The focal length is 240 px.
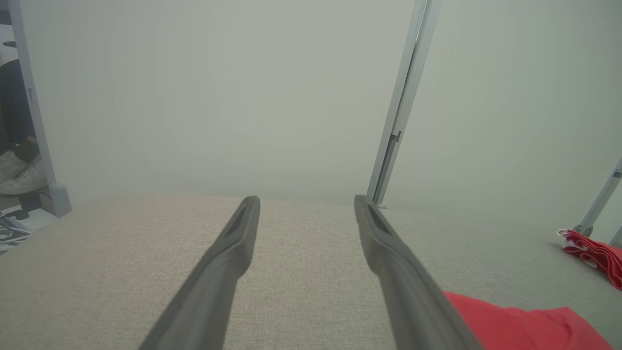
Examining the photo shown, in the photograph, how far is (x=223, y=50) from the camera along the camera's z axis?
23.56 inches

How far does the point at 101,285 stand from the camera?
0.788 feet

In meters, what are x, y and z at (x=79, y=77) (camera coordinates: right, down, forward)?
(-0.586, -0.278, 0.576)

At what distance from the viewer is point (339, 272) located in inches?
11.75

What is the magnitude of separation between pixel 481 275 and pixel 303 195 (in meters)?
0.530

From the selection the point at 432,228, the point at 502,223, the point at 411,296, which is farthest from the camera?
the point at 502,223

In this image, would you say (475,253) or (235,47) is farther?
(235,47)

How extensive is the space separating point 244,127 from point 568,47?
1.015 meters

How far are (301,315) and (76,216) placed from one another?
0.376m

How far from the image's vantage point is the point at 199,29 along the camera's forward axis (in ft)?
1.885

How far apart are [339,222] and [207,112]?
1.590 feet

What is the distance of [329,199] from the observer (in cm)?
79.7

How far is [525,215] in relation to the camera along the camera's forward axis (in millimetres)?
911

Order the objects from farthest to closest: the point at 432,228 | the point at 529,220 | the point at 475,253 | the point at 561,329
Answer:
the point at 529,220 > the point at 432,228 > the point at 475,253 > the point at 561,329

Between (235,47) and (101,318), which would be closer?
(101,318)

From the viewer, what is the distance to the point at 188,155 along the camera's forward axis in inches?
27.05

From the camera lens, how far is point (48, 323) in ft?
0.640

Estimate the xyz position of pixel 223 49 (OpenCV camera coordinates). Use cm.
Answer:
(-22.1, -34.7, 59.8)

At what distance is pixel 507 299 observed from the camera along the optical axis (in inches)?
11.64

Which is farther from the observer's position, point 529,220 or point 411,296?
point 529,220

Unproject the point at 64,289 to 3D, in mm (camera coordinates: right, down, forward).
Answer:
(-250, 105, 229)

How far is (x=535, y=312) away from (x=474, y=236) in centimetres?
21.1

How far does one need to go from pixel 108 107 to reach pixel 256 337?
71.9 centimetres
